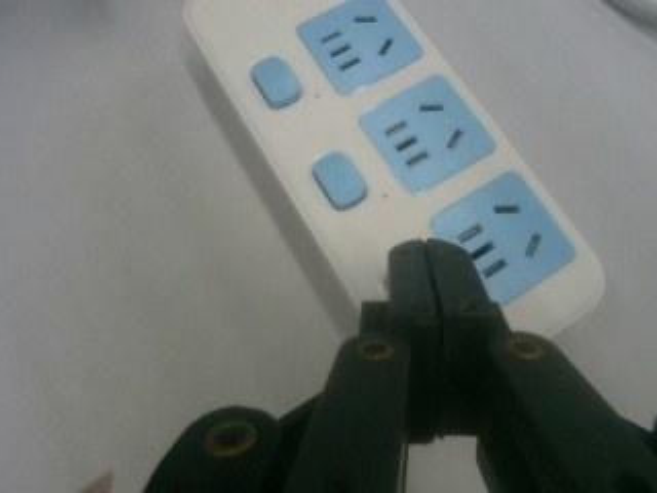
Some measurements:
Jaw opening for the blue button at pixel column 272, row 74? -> 1.1 cm
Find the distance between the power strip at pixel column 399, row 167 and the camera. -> 14.1 cm
